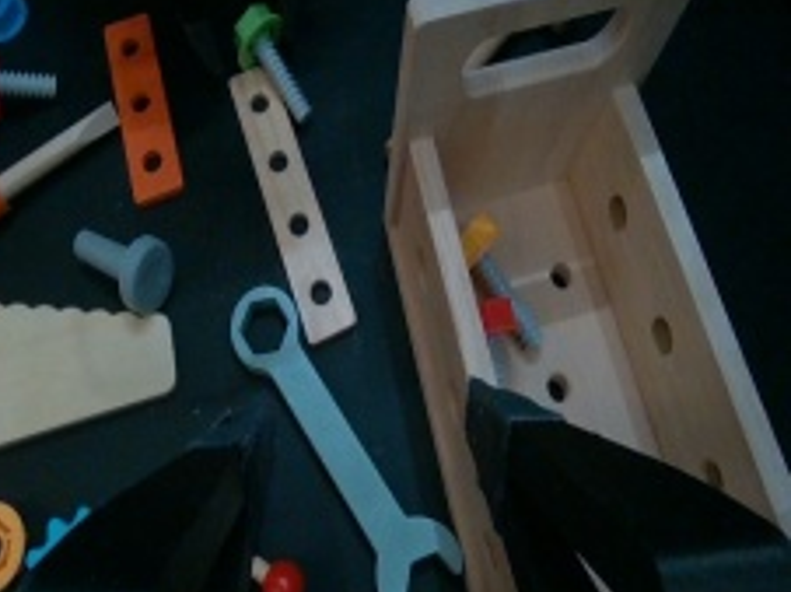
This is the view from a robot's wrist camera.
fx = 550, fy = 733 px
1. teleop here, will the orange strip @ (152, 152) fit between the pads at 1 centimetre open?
no
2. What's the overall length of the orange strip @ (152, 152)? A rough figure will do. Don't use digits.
ten centimetres
